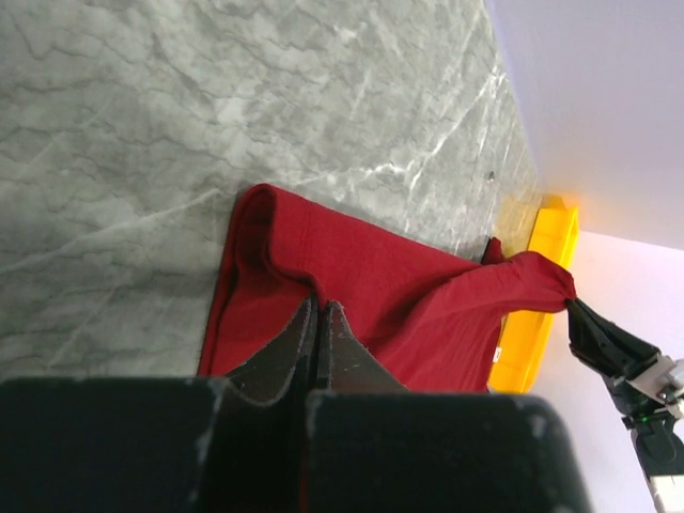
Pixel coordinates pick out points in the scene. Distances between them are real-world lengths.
<question>Next, the distance between the spot at pixel (476, 142) and the spot at pixel (81, 184). A rough figure will do.</question>
<answer>About 34 cm.</answer>
<question>Next, the distance between the spot at pixel (350, 87) and the spot at pixel (203, 190). A rough figure will do.</question>
<answer>About 10 cm.</answer>
<question>Next, the distance between the spot at pixel (381, 168) and the spot at pixel (317, 207). A rough figure will do.</question>
<answer>About 6 cm.</answer>
<question>Tell me which of the spot at pixel (81, 184) and the spot at pixel (350, 87) sits nearer to the lens.</question>
<answer>The spot at pixel (81, 184).</answer>
<question>Quick one: depth of the spot at pixel (203, 190)? A rough figure will do.</question>
<answer>About 15 cm.</answer>
<question>Estimate depth: the spot at pixel (476, 142). A rough figure will do.</question>
<answer>About 38 cm.</answer>
<question>does the spot at pixel (317, 207) sit further than 48 cm away from the lens
(Y/N)</question>
<answer>N.</answer>
